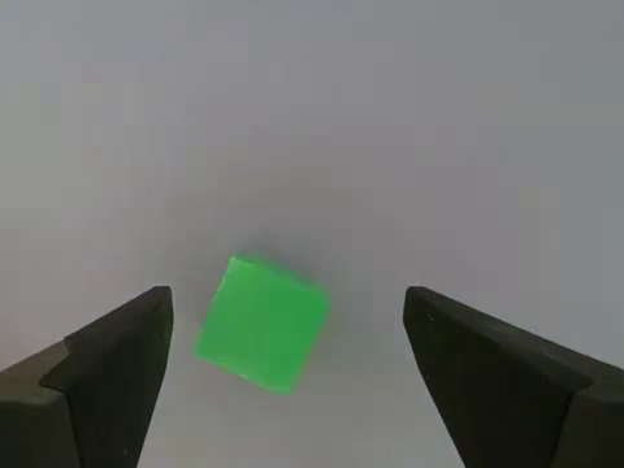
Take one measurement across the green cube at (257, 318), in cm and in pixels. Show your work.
Actual size ≈ 3.1 cm
Edge pixels: (212, 299), (313, 343)
Size in pixels = √((313 − 212)² + (343 − 299)²) = 110 px
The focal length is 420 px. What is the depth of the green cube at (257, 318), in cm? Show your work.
Distance from the camera = focal length × actual size ÷ size in pixels = 420 × 3.1 ÷ 110 = 11.8 cm
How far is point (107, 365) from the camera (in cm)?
7.1
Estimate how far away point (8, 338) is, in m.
0.150
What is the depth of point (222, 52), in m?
0.143
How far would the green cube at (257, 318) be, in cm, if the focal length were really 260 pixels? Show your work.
Distance from the camera = focal length × actual size ÷ size in pixels = 260 × 3.1 ÷ 110 = 7.3 cm
